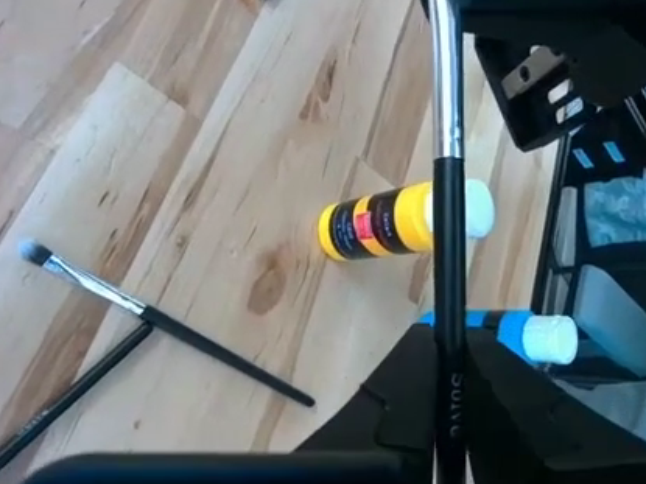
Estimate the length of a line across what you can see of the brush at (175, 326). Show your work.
True size: about 14.9 cm
Edge pixels: (20, 245), (310, 397)
Size in the image = sqrt((310 - 20)^2 + (397 - 245)^2) = 327 px
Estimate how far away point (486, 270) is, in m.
0.411
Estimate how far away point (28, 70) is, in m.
0.193
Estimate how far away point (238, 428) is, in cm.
24.6
